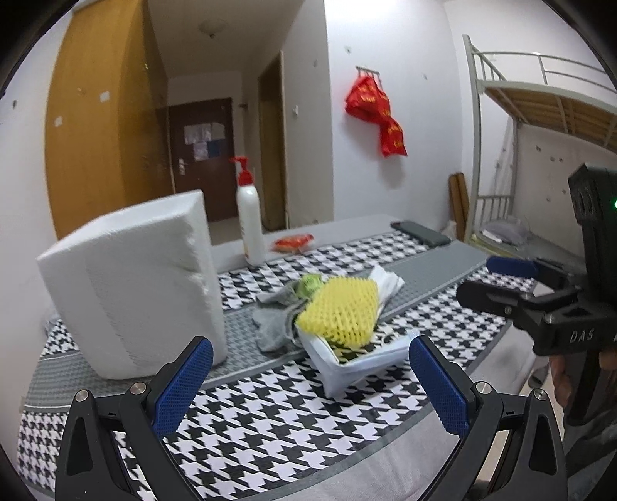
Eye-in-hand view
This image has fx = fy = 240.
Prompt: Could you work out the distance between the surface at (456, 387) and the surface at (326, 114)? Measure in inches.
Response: roughly 62.2 inches

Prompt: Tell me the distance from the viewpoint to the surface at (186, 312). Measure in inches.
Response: roughly 7.4 inches

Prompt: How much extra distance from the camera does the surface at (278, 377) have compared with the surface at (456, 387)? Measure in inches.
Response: roughly 5.9 inches

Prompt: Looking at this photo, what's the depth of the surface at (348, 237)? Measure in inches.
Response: roughly 21.5 inches

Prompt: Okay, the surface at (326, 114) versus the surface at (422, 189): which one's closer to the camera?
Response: the surface at (326, 114)

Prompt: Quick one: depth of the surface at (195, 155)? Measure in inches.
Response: roughly 121.7 inches

